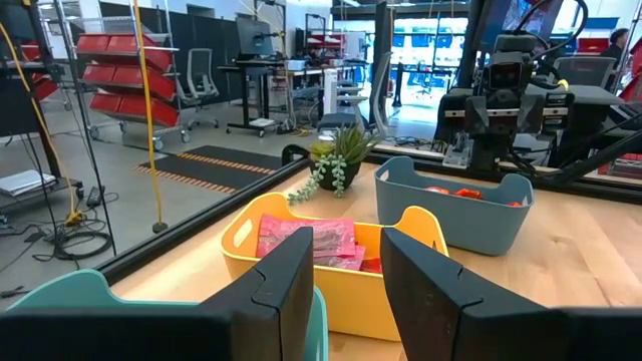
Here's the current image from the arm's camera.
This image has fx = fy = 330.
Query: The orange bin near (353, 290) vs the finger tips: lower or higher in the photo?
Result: lower
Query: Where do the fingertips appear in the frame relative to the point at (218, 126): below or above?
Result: below
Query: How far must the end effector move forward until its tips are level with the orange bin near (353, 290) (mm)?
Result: ~116 millimeters
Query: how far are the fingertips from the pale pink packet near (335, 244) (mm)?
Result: ~258 millimeters
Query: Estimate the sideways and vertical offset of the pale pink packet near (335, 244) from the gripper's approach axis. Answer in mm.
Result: right 2 millimeters; down 132 millimeters
